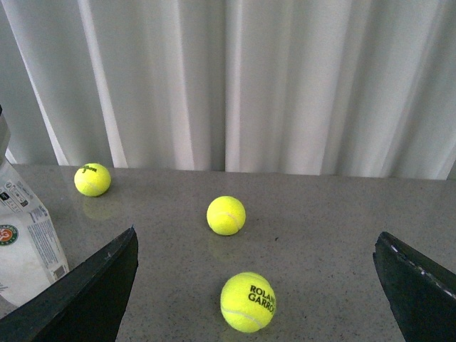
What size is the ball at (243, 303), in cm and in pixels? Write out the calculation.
True size ≈ 6.5 cm
Opposite edges: (223, 314), (272, 290)
Apparent size = √((272 − 223)² + (314 − 290)²) = 55 px
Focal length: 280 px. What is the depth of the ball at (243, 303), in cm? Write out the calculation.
Depth = focal length × true size / apparent size = 280 × 6.5 / 55 = 33.1 cm
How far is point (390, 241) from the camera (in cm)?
9.1
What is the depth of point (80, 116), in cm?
67.3
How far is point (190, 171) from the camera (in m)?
0.70
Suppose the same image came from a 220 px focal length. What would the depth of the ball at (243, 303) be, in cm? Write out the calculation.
Depth = focal length × true size / apparent size = 220 × 6.5 / 55 = 26.0 cm
